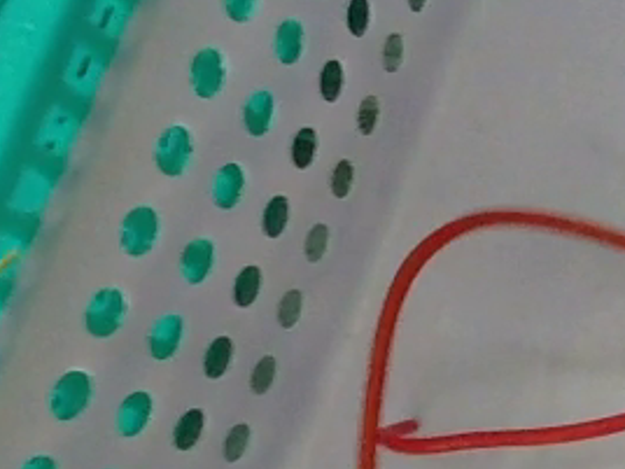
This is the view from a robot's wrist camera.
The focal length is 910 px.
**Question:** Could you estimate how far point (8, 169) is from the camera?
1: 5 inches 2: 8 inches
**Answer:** 1

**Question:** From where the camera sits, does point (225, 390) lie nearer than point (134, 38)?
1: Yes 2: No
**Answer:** 2

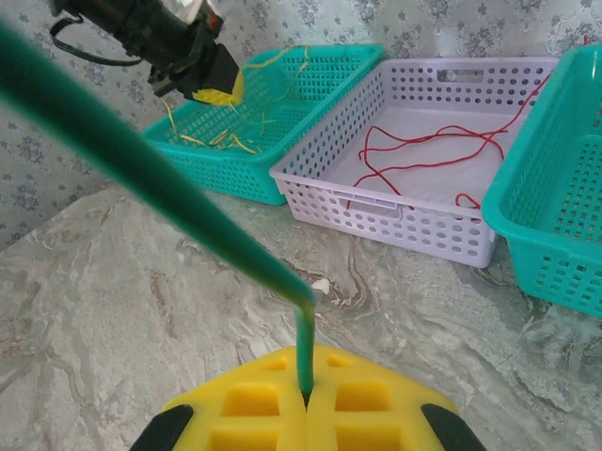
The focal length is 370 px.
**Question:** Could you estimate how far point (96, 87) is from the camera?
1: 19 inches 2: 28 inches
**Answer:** 2

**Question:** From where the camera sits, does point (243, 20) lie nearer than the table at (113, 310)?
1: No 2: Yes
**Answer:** 1

